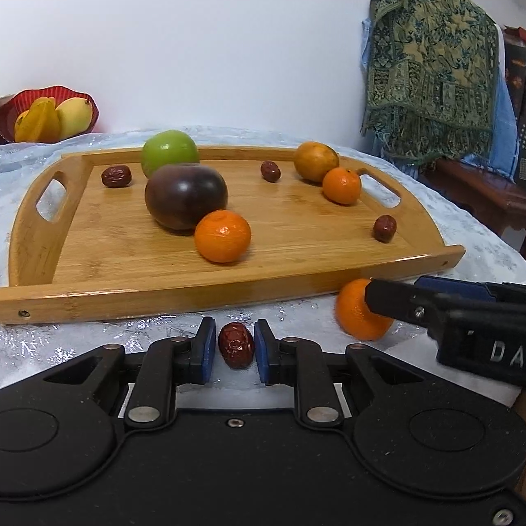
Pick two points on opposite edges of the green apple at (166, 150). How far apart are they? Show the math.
Actual span ~ 5.6 cm
Edges: (140, 159), (195, 142)
Span in the image = sqrt((195 - 140)**2 + (159 - 142)**2) = 58 px
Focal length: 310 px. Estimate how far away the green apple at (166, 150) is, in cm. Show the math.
Distance = focal length * actual span / span in the image = 310 * 5.6 / 58 = 29.9 cm
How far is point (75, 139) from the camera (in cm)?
41.5
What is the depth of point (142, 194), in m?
0.28
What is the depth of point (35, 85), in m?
0.54
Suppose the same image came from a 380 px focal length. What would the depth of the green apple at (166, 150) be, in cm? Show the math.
Distance = focal length * actual span / span in the image = 380 * 5.6 / 58 = 36.7 cm
